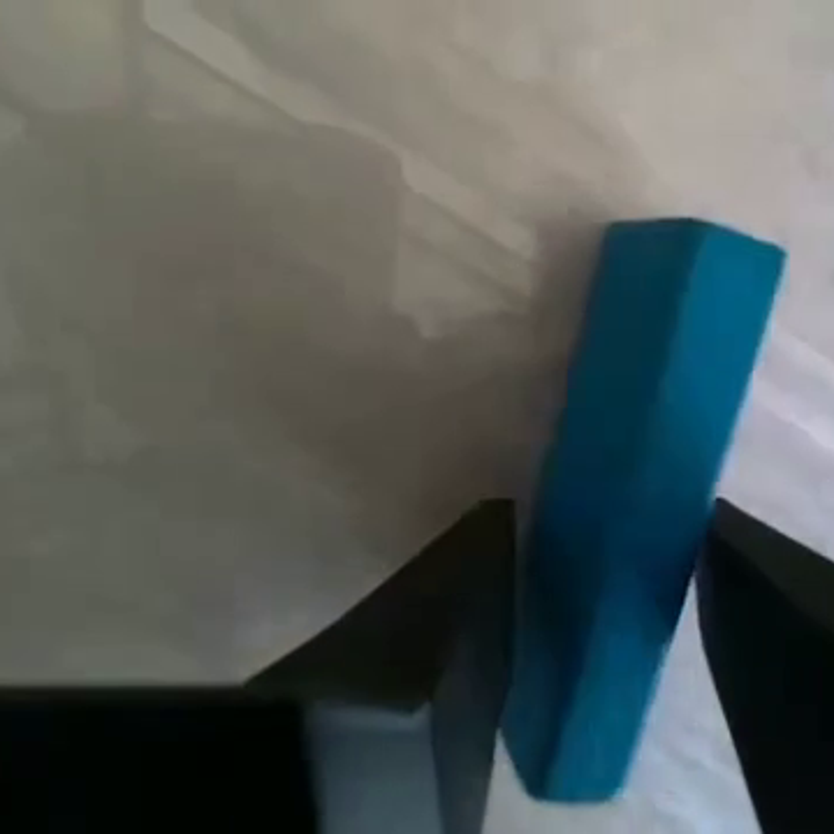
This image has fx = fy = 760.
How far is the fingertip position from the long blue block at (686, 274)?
0.042 m

